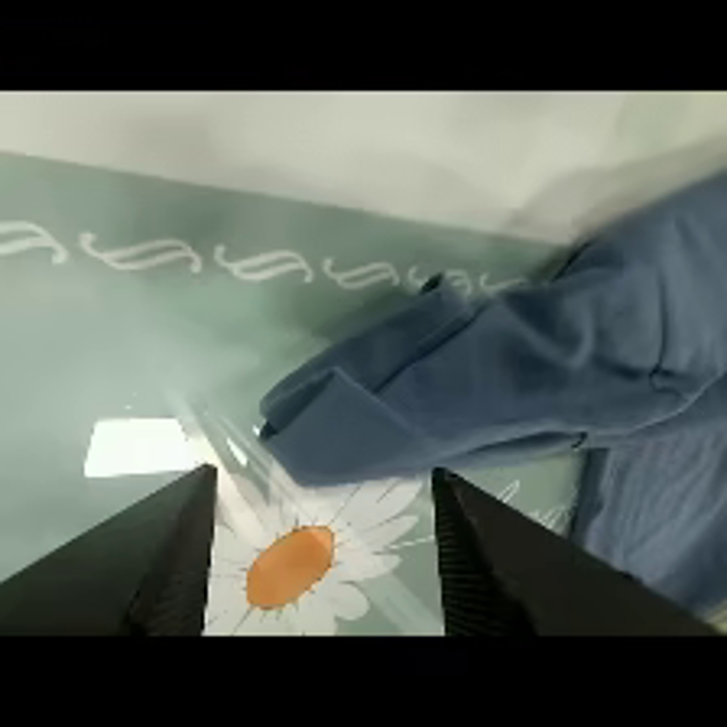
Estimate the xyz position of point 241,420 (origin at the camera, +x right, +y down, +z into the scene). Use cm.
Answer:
(-2.9, 1.4, 23.7)

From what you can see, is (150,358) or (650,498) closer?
(150,358)

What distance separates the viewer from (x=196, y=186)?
19.2cm

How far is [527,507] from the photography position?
375 mm

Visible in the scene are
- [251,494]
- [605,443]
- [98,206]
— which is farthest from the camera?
[605,443]

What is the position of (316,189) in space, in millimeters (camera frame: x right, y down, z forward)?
(-6, -51, 214)

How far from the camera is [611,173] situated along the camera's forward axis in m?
0.288

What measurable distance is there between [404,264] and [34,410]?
11.8 centimetres

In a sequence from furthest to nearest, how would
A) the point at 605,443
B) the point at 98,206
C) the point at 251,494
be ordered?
the point at 605,443
the point at 251,494
the point at 98,206

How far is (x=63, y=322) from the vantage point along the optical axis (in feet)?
0.617

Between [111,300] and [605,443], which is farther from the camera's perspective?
[605,443]

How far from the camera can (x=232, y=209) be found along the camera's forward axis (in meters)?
0.201

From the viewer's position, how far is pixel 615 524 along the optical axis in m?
0.431

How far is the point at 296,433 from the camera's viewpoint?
0.802 feet

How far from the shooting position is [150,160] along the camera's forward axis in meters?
0.182

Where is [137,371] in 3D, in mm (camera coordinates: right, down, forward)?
(-53, -1, 207)

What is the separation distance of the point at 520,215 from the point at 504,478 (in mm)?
130

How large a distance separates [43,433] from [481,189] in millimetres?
152

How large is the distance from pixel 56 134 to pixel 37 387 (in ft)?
0.202

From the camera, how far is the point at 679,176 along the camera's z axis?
0.315 m

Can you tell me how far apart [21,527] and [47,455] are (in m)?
0.022

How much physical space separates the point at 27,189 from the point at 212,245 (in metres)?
0.049
